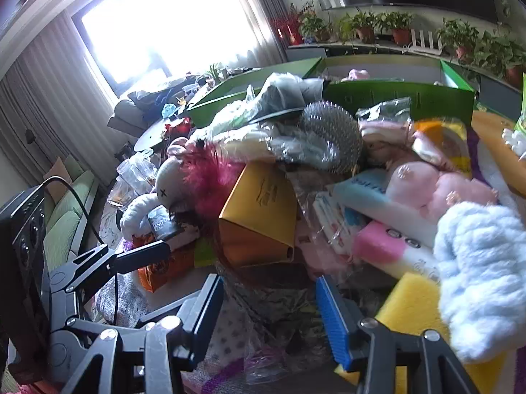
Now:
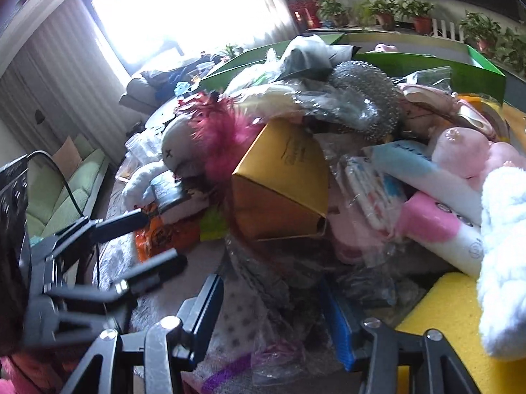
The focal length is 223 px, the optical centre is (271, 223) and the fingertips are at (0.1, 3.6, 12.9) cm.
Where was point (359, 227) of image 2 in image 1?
[325, 253]
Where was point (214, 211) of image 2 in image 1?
[204, 242]
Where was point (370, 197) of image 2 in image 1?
[333, 228]
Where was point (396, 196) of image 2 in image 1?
[355, 225]
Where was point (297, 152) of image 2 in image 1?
[270, 193]
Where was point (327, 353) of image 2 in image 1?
[306, 355]
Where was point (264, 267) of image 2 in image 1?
[249, 289]
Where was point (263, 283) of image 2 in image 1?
[249, 302]
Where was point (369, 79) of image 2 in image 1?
[332, 120]
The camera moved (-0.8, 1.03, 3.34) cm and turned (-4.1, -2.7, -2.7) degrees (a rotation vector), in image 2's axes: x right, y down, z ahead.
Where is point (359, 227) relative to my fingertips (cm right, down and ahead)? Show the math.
Same point in image 1: (325, 253)
Lens distortion: too large to triangulate
Depth by eye ≈ 12.9 cm
Right of the camera ≈ 5.4 cm
Down from the camera ≈ 0.3 cm
Offset = (right, down, depth) − fingertips = (5.4, 0.3, 12.9) − (0.1, 3.6, 12.9) = (5.3, -3.3, 0.0) cm
Between the fingers? no
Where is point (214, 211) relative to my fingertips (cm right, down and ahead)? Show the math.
Same point in image 1: (204, 242)
Lens distortion: too large to triangulate
Depth by eye ≈ 19.3 cm
Right of the camera ≈ -5.1 cm
Down from the camera ≈ -1.1 cm
Offset = (right, down, depth) − fingertips = (-5.1, -1.1, 19.3) − (0.1, 3.6, 12.9) = (-5.2, -4.7, 6.4) cm
Between the fingers? no
